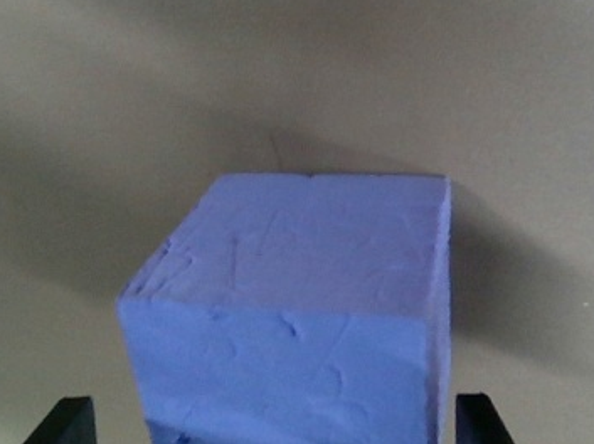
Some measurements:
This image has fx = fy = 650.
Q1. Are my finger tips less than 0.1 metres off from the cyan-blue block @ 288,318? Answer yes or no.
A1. Yes

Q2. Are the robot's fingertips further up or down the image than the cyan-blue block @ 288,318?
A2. Down

